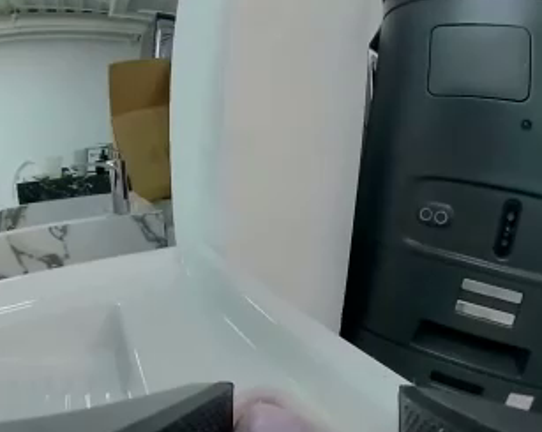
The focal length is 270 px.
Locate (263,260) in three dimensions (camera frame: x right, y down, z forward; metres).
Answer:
(-0.010, 0.058, 0.352)

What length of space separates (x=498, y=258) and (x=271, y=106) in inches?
15.44

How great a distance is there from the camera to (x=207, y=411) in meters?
0.068

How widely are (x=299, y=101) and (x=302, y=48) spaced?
2.78 inches

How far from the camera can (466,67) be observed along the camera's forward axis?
32.4 cm

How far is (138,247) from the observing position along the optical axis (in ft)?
1.749

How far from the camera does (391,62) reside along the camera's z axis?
416mm

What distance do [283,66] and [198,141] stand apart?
142mm

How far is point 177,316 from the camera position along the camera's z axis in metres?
0.209

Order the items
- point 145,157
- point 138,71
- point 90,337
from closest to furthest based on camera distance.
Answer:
1. point 90,337
2. point 138,71
3. point 145,157

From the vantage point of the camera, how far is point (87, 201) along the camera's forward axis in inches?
31.74

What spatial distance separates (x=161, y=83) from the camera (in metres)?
1.236

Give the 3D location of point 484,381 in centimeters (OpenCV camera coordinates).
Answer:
(37.8, 28.9, 32.4)

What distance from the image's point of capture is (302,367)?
132 millimetres

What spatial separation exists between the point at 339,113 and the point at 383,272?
0.288m

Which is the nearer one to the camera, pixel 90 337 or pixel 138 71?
pixel 90 337

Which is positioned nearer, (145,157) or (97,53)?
(145,157)

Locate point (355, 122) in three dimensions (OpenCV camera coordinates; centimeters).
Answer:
(13.0, -15.1, 40.4)

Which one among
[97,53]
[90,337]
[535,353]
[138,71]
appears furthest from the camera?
[97,53]

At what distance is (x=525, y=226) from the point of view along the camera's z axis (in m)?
0.287

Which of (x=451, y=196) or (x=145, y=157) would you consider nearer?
(x=451, y=196)

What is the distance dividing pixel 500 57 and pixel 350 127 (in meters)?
0.259

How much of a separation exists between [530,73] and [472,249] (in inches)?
11.25
